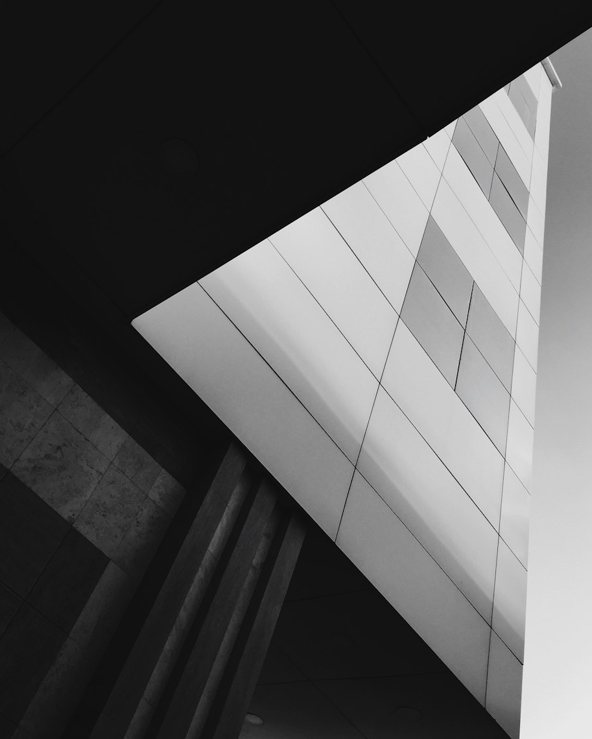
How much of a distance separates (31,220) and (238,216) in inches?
89.2

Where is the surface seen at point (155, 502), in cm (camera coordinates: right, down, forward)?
(-162, 154, 767)

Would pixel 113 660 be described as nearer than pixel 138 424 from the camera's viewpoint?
Yes

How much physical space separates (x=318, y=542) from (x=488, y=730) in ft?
15.5

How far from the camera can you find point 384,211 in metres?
12.2

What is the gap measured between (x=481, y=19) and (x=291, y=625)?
8392mm

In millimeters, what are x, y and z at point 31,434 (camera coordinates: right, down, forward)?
(-2747, 680, 6929)

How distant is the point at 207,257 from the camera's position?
6.46m

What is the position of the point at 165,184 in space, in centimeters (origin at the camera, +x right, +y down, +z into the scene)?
(-118, -168, 601)

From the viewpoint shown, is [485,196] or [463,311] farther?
[485,196]

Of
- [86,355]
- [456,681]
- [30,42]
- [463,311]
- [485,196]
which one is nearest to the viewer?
[30,42]

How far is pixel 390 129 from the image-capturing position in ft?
16.8

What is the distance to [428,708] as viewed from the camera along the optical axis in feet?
34.5

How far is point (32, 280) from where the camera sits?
7.38 m

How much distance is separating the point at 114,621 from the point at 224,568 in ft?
4.14

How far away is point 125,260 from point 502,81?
397 centimetres

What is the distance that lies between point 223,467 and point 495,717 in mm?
6181

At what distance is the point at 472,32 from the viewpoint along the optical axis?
4.55 m

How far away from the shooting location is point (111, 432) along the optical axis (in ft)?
24.9

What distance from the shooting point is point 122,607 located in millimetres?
6923

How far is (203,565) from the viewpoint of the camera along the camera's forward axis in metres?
7.32

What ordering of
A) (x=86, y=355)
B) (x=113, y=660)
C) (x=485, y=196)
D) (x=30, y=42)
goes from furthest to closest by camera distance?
(x=485, y=196) → (x=86, y=355) → (x=113, y=660) → (x=30, y=42)
